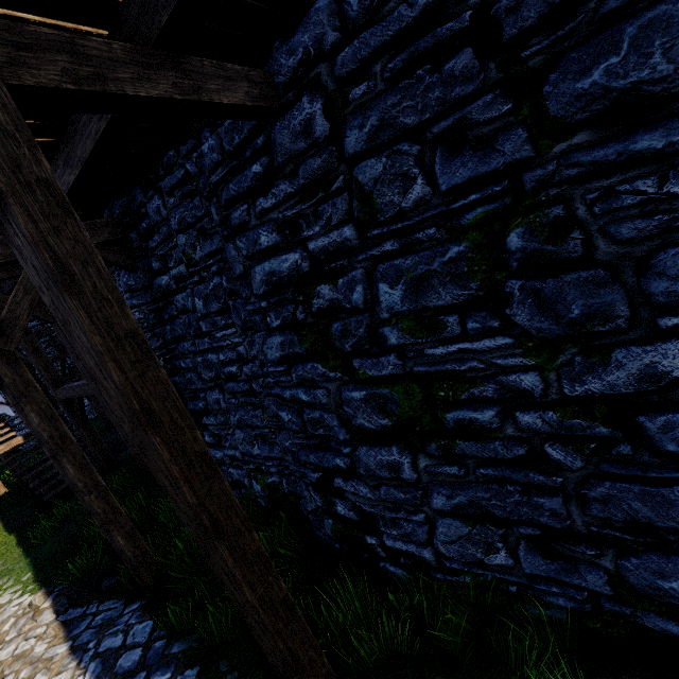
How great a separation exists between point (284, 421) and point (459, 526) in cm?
240

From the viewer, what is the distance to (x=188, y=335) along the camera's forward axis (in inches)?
219

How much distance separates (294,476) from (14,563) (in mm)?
7693

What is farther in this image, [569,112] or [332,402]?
[332,402]

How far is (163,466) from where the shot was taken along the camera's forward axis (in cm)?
208

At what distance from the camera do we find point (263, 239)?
3.87m

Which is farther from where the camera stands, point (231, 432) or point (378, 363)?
point (231, 432)

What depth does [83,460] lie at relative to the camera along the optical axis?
4930 millimetres

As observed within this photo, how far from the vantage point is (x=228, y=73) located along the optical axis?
111 inches

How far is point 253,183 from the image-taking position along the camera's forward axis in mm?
3715

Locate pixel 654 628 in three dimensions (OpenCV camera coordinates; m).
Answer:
(2.42, 2.22, 2.61)

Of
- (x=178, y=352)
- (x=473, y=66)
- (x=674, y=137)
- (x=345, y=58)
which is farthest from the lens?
(x=178, y=352)

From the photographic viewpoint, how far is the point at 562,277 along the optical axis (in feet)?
7.72

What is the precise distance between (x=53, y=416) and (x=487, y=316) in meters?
5.70

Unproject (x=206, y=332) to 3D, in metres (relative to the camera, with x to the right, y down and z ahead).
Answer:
(-2.04, -0.11, 5.20)

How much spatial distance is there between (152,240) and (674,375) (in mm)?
6424

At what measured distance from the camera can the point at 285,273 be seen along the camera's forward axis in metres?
3.81

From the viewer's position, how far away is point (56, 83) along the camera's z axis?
192 cm

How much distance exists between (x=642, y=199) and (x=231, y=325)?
177 inches

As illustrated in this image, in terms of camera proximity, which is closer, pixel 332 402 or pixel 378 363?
pixel 378 363

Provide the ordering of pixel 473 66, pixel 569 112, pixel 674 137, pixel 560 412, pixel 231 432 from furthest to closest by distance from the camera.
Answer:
pixel 231 432 > pixel 560 412 > pixel 473 66 > pixel 569 112 > pixel 674 137

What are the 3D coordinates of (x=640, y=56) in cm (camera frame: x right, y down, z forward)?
(166, -156, 187)

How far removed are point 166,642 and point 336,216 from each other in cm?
560
